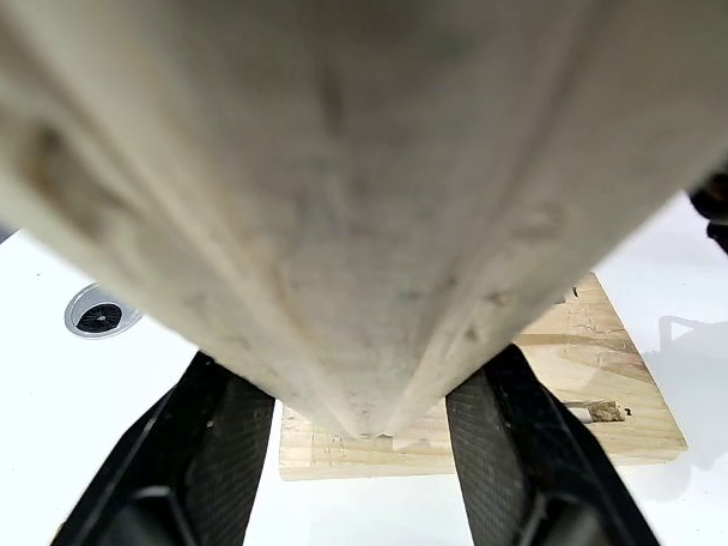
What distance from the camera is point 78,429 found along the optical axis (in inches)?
8.75

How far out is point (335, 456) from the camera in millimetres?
172

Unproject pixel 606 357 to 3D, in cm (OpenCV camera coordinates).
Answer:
(14.7, 5.1, 21.6)

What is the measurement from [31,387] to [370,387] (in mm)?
284

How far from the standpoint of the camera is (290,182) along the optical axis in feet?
0.113

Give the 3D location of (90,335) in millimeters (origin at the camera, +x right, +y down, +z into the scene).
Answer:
(-198, 46, 265)

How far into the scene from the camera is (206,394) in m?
0.062

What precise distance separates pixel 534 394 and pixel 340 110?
0.056 m

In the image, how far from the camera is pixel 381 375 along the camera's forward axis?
0.064 metres

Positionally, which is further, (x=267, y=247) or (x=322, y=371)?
(x=322, y=371)

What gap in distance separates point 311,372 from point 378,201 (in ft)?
0.130

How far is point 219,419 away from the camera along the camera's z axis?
6.0 centimetres

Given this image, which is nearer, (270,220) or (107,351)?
(270,220)

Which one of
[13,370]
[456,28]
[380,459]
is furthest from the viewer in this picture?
[13,370]

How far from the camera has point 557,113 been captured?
0.032 meters

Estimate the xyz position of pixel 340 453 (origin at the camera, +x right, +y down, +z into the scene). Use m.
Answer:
(-0.011, 0.088, 0.172)

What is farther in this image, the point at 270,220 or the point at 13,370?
the point at 13,370

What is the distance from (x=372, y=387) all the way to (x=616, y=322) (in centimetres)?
23.1

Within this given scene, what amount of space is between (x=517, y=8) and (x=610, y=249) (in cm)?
3.2

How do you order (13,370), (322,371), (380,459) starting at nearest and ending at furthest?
(322,371) → (380,459) → (13,370)

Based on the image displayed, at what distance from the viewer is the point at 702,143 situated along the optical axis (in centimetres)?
3.4

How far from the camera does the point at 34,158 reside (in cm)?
3.3
